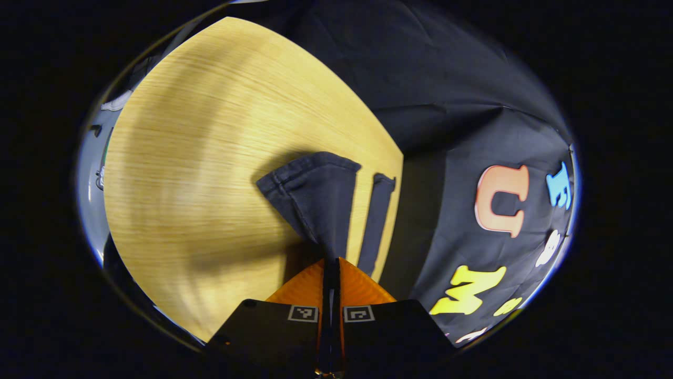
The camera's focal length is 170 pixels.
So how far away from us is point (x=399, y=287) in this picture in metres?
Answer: approx. 0.605 m
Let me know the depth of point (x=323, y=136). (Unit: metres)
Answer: approx. 0.191 m
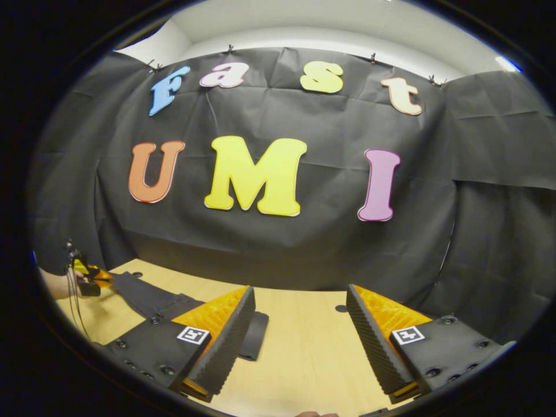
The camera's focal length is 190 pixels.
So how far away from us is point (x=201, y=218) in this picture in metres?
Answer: approx. 0.670 m
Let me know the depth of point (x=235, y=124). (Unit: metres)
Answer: approx. 0.648 m
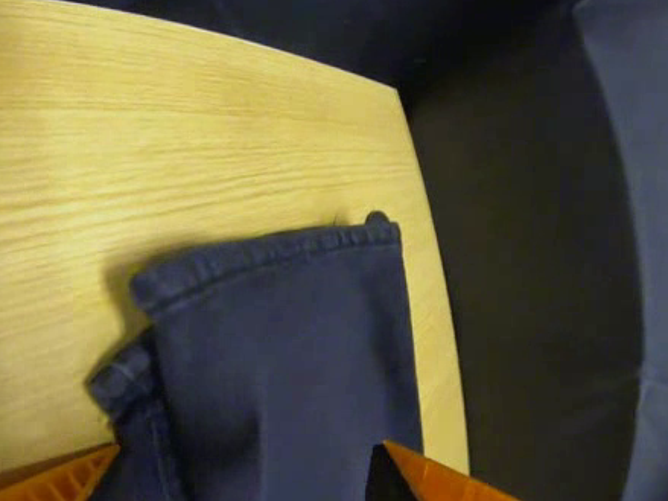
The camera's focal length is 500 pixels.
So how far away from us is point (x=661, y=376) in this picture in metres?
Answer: approx. 0.333 m
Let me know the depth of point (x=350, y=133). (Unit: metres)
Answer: approx. 0.318 m
